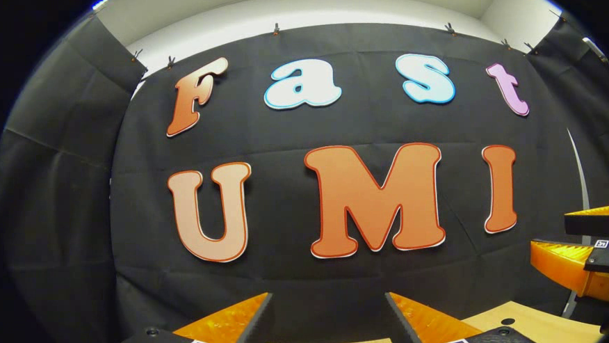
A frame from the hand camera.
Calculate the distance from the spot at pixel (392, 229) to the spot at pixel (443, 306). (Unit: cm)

Somewhere around 34.0 cm.

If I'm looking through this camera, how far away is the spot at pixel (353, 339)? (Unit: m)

Looks like 0.473 m.

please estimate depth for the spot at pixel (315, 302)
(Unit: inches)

Roughly 19.3 in from the viewpoint.

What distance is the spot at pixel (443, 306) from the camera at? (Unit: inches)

It's 17.2 in away.

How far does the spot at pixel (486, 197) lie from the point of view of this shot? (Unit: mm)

Roughly 469 mm from the viewpoint.

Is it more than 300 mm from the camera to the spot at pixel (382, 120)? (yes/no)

yes

